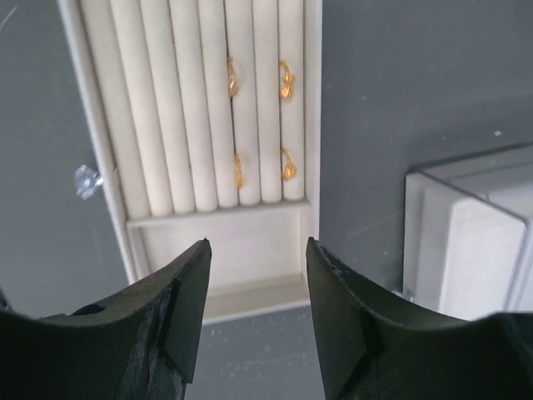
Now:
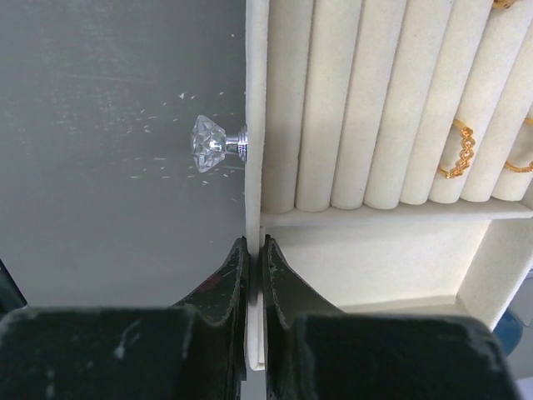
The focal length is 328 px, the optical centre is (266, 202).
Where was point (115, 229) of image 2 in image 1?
out of view
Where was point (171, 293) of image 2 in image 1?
out of view
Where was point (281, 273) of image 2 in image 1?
on the gripper
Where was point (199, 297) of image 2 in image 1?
on the gripper
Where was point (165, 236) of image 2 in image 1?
out of view
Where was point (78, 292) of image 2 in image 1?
out of view
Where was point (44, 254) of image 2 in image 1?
out of view
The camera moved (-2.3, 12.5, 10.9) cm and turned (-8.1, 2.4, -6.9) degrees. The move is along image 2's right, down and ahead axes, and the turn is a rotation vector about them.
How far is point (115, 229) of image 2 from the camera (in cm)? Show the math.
Same point in image 1: out of view, so can't triangulate
Depth by eye ≈ 22.0 cm
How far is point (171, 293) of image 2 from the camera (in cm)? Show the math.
Same point in image 1: out of view, so can't triangulate
Depth by eye ≈ 26.1 cm
